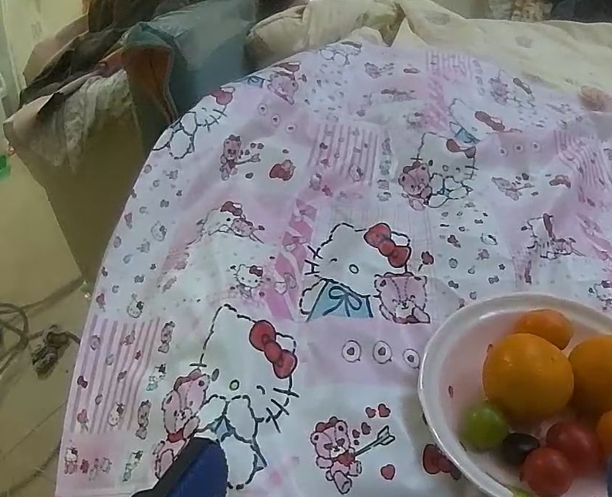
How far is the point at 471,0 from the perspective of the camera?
1393mm

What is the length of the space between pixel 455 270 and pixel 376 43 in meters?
0.59

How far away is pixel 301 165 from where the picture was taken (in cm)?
50.8

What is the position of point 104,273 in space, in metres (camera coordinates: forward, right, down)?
(0.382, -0.185, 0.016)

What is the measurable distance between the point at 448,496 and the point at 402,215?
0.29 meters

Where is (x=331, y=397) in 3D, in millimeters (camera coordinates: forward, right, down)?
(287, 15, 98)

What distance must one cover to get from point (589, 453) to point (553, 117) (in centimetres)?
60.4

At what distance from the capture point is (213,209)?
450 millimetres

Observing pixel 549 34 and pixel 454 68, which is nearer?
pixel 454 68

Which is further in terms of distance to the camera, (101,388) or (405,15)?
(405,15)

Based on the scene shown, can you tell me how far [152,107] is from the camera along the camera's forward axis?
0.49m

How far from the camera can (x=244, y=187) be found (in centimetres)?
47.7

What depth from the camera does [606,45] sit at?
100.5 centimetres

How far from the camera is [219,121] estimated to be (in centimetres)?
49.6

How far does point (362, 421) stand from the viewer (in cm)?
27.0

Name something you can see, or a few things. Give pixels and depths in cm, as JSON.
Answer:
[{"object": "pink sheet", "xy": [383, 211], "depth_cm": 46.1}, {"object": "dark grape", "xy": [518, 448], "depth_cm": 23.6}, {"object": "white plate", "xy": [438, 377], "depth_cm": 28.7}, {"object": "green fruit", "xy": [483, 425], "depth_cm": 24.6}]

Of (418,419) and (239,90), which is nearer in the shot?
(418,419)

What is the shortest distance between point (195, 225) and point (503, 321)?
0.974ft
